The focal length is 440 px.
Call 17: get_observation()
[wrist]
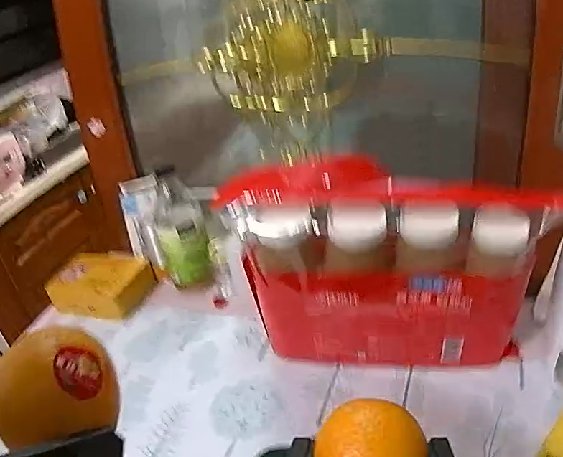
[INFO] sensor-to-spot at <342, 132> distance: 58.6 centimeters.
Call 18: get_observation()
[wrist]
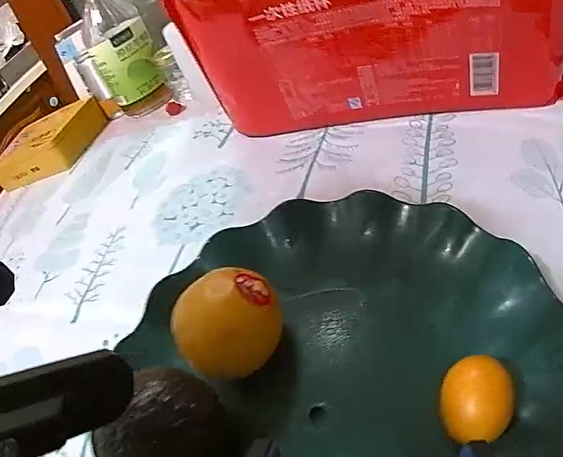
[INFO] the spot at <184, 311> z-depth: 20.3 centimeters.
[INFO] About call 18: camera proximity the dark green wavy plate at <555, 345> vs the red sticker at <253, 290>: The dark green wavy plate.
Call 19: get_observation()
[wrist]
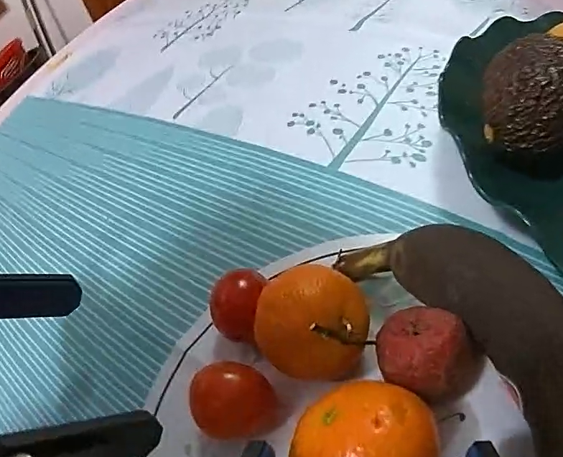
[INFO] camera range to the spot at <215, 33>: 35.6 centimeters.
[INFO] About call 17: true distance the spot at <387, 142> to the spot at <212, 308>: 33.6 centimeters.
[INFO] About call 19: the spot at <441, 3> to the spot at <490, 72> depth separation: 13.8 centimeters.
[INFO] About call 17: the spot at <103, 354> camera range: 14.6 centimeters.
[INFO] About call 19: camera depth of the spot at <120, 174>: 26.6 centimeters.
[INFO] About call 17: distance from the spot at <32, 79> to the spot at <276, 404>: 209.7 centimeters.
